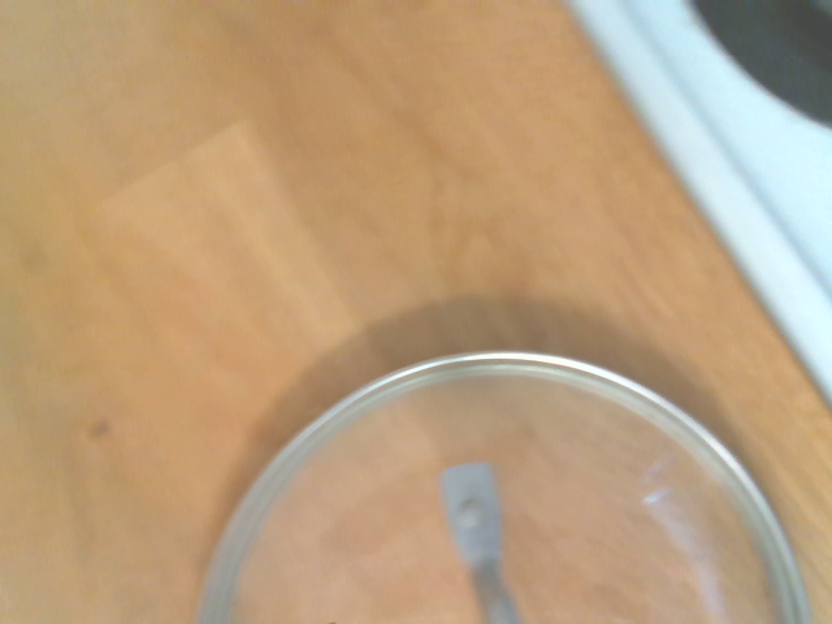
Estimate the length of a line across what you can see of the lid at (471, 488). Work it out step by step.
True size ~ 13.4 cm
Edges: (252, 488), (755, 488)
Apparent size = 755 - 252 = 503 px
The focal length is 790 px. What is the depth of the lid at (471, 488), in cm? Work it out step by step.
Distance = focal length * true size / apparent size = 790 * 13.4 / 503 = 21.0 cm
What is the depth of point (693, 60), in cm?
25.0
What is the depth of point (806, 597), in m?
0.209
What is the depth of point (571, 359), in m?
0.218
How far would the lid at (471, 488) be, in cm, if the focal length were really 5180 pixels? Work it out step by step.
Distance = focal length * true size / apparent size = 5180 * 13.4 / 503 = 138.0 cm
